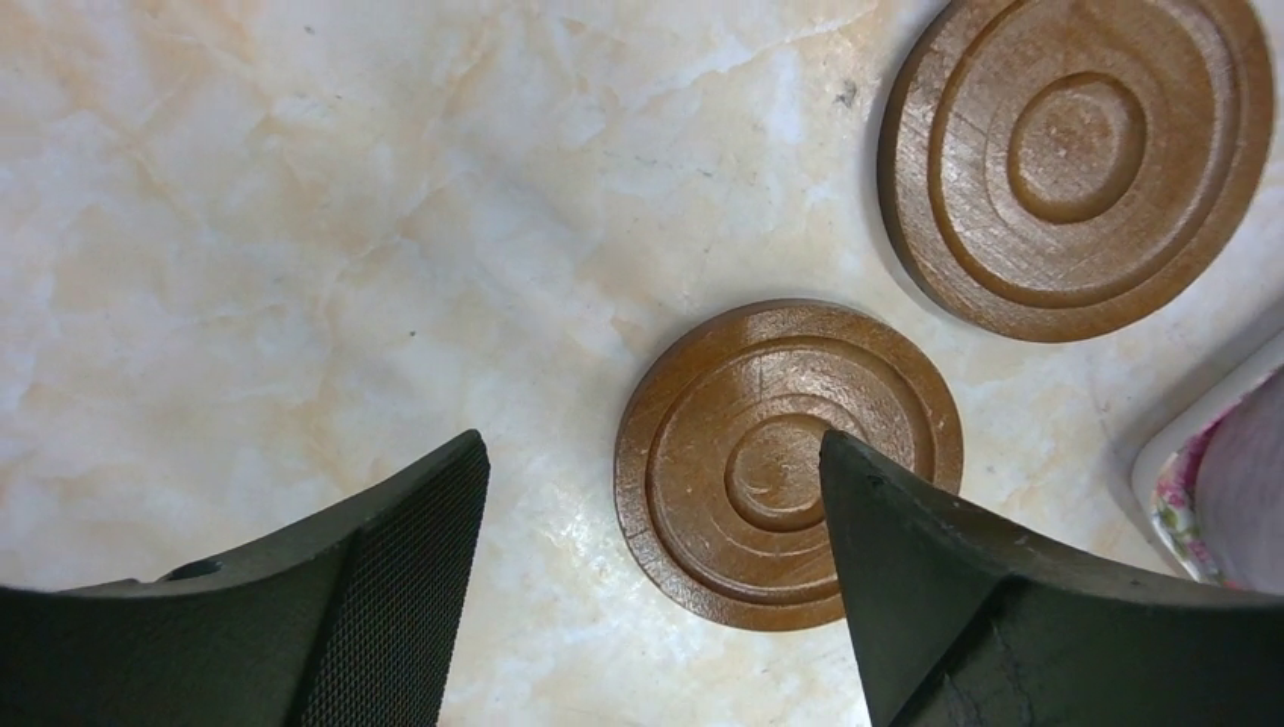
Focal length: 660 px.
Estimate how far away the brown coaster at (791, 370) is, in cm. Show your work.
Physical span ≈ 10.8 cm
Edges: (657, 585), (894, 332)
Apparent span = √((894 − 657)² + (585 − 332)²) = 347 px
Depth = focal length × physical span ÷ apparent span = 660 × 10.8 ÷ 347 = 20.5 cm
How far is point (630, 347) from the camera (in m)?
0.199
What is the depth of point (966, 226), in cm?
18.6
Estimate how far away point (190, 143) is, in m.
0.176
